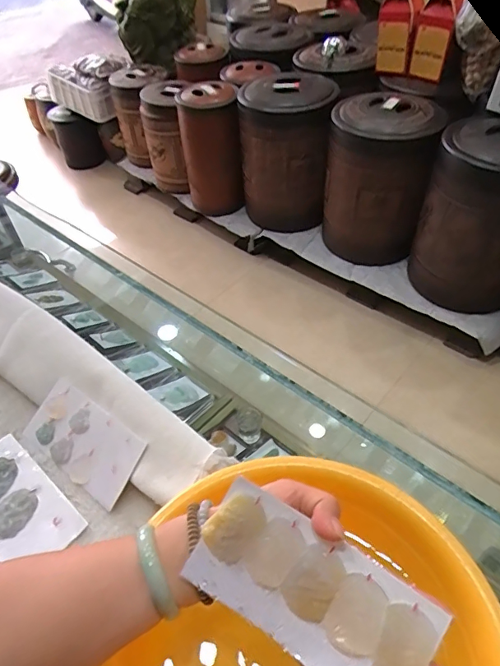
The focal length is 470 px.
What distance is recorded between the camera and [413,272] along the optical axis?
5.498 ft

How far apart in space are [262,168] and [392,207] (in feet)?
1.766

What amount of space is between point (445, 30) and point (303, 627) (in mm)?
1945

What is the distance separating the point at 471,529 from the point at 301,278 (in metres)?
1.583

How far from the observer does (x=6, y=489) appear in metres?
0.487

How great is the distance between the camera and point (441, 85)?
1.732 meters

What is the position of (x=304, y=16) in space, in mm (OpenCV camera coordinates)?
(288, -1667, 2453)

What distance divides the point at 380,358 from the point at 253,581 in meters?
1.510

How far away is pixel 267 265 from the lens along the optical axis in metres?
2.114

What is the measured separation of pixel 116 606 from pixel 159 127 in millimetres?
2135

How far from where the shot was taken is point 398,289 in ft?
5.714

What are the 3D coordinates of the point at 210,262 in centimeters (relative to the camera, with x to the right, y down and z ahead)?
(-18.0, -31.7, 210.5)

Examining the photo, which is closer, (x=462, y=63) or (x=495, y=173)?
(x=495, y=173)

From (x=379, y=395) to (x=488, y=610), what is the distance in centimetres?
134.3

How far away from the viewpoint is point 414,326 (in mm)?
1782

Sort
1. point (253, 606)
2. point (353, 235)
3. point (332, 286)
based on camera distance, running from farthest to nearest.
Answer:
point (332, 286) > point (353, 235) > point (253, 606)

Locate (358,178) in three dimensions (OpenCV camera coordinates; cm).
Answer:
(38.6, -55.0, 166.6)

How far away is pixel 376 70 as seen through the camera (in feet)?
6.073

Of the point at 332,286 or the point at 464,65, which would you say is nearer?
the point at 464,65

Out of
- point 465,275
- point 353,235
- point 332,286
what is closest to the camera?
point 465,275

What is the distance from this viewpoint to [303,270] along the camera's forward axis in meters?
2.087

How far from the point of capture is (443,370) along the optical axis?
1.663m

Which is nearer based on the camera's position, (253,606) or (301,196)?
(253,606)
